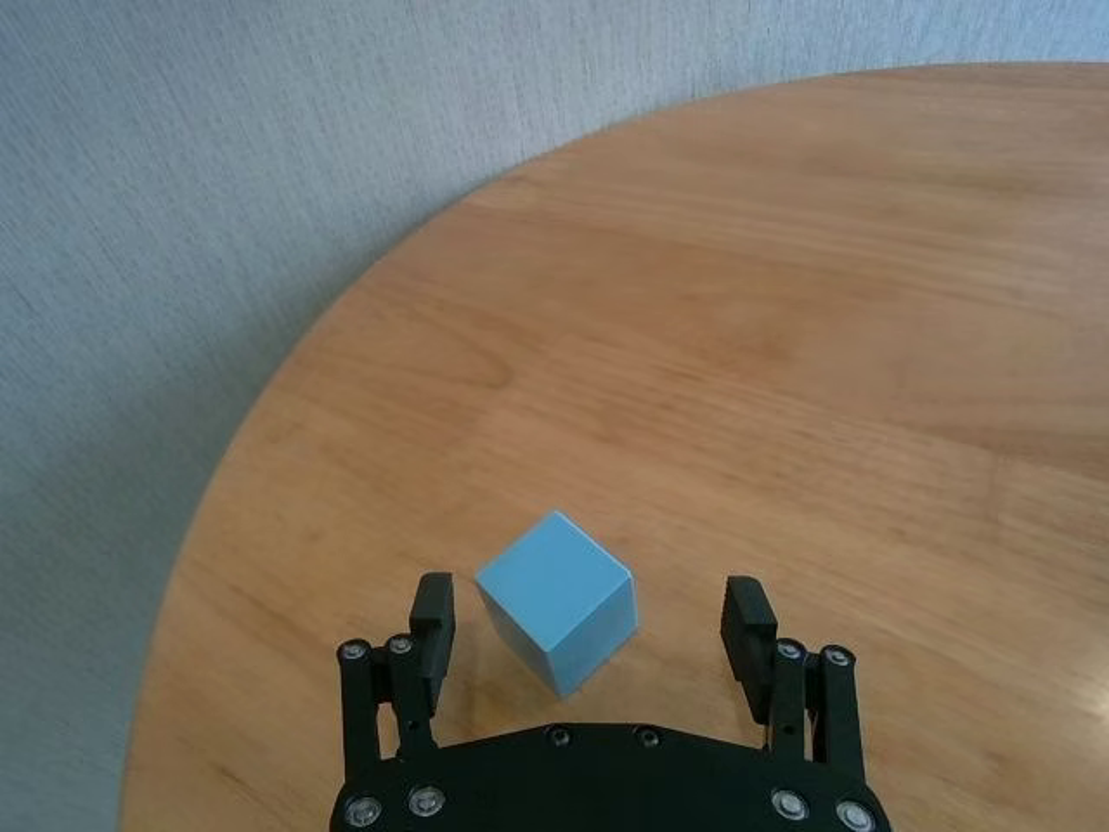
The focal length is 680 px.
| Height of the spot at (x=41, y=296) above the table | 3.2 cm. |
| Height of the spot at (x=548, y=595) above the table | 3.0 cm. |
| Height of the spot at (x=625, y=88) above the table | 1.7 cm. |
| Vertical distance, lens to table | 18.4 cm. |
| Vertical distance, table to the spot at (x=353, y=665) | 5.2 cm. |
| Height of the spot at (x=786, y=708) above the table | 4.5 cm. |
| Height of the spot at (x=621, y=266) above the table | 0.0 cm. |
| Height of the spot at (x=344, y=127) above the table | 5.3 cm. |
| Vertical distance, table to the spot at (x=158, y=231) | 3.9 cm. |
